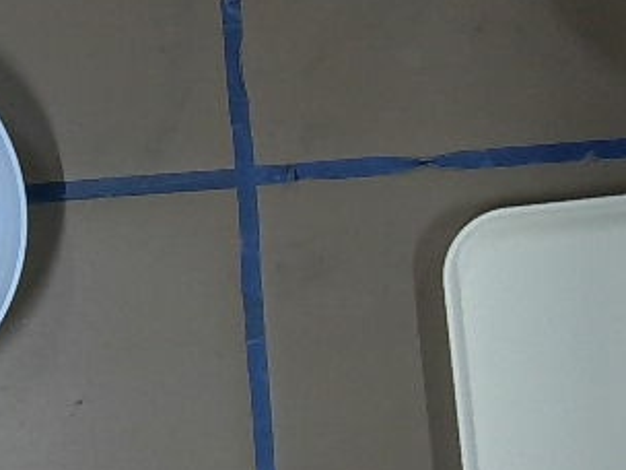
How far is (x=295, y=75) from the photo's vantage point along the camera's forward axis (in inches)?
19.16

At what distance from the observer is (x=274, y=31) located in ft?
1.590

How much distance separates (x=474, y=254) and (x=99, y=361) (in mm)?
200

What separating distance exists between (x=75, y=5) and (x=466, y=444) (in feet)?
0.986

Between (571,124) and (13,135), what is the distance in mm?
285

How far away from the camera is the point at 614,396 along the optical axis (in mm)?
505

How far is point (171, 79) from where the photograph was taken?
0.483 m

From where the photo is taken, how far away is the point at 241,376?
0.494 meters

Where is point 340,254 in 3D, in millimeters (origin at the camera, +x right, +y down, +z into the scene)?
(14, 10, 494)

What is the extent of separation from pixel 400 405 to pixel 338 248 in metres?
0.087

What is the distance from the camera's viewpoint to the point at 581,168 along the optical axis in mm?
499

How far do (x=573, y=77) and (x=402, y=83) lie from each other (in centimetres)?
8.7

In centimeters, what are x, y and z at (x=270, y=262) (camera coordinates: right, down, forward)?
(-2.2, 1.4, 49.2)

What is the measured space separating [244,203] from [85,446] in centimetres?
15.0

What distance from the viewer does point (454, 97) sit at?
1.616 feet

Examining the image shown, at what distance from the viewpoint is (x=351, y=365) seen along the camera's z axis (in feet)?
1.631

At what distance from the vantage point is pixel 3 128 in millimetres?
452

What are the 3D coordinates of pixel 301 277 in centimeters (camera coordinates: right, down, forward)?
(-0.6, 2.2, 49.3)
